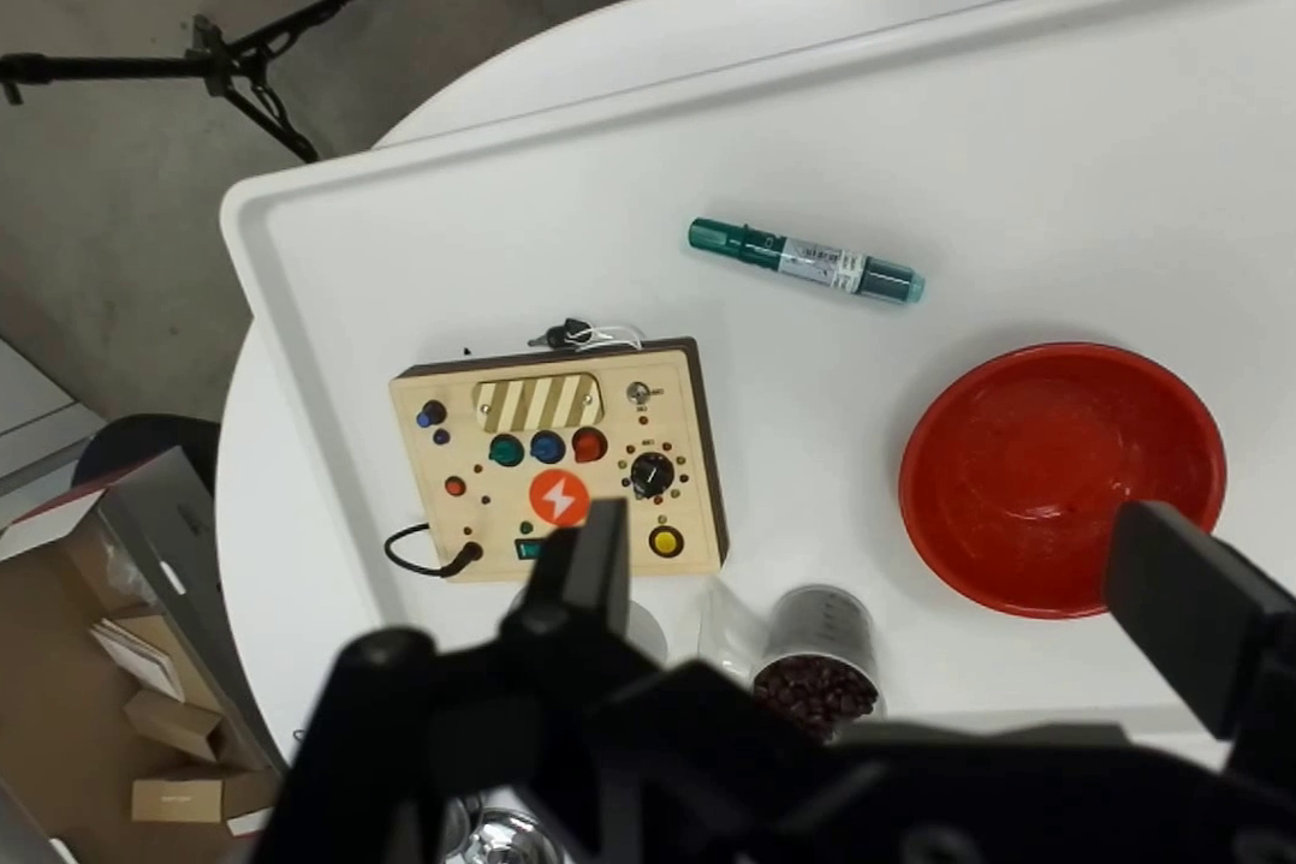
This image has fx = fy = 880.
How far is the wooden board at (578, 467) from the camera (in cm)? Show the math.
Real span ≈ 19.8 cm
Edge pixels: (418, 484), (714, 454)
Span in the image = sqrt((714 - 418)^2 + (484 - 454)^2) = 298 px
Depth = focal length * real span / span in the image = 880 * 19.8 / 298 = 58.5 cm
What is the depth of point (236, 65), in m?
1.335
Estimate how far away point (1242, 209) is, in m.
0.451
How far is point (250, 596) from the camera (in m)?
0.690
